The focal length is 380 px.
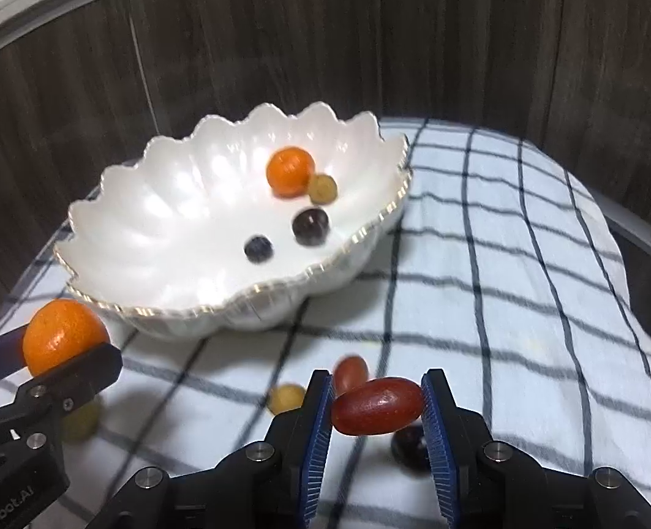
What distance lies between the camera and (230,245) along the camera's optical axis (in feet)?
1.00

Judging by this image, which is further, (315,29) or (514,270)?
(315,29)

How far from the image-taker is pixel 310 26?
575 mm

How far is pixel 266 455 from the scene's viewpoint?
74 mm

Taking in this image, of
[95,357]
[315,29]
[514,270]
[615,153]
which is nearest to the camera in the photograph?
[95,357]

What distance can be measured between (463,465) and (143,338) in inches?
9.66

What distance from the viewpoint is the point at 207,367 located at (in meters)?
0.23

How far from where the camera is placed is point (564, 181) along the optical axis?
32.7cm

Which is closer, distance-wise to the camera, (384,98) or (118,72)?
(118,72)

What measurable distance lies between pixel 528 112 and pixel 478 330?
385 millimetres

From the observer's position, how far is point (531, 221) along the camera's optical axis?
28.6cm

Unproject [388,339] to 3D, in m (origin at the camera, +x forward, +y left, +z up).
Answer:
(0.224, -0.038, -0.045)

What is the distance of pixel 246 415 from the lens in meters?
0.20

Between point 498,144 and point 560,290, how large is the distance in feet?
0.78

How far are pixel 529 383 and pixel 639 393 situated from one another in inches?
2.83

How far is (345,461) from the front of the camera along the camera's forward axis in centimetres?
16.9

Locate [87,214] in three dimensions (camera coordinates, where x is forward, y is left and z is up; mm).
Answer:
(284, 211, 45)

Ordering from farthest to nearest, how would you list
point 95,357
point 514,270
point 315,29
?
point 315,29 > point 514,270 > point 95,357

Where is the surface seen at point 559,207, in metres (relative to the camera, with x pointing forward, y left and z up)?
(0.296, -0.212, 0.055)

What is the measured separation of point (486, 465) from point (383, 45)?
2.469 feet

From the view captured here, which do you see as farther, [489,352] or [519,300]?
[519,300]

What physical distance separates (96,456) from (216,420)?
8.8cm

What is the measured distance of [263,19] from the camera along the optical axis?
1.736ft
